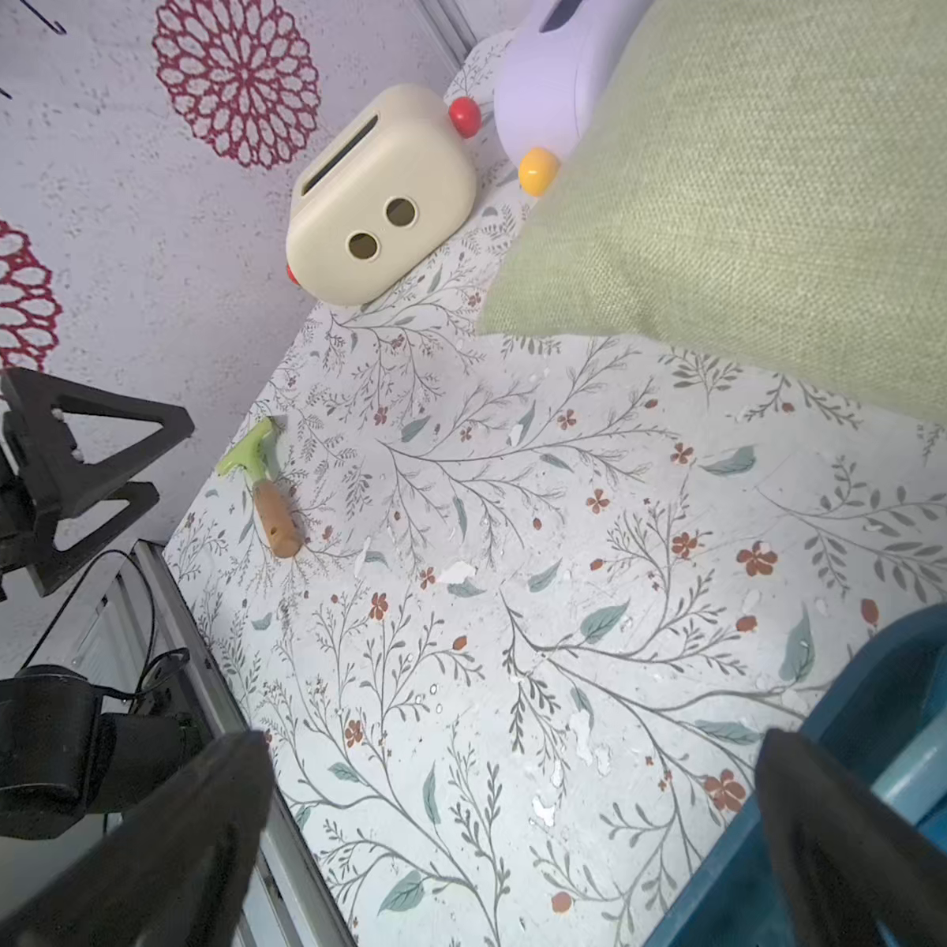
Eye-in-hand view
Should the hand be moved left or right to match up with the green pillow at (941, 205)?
That's right.

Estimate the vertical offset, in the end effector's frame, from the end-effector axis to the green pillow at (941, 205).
It's 82 millimetres up in the gripper's frame.

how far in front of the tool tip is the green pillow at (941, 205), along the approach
About 113 millimetres.

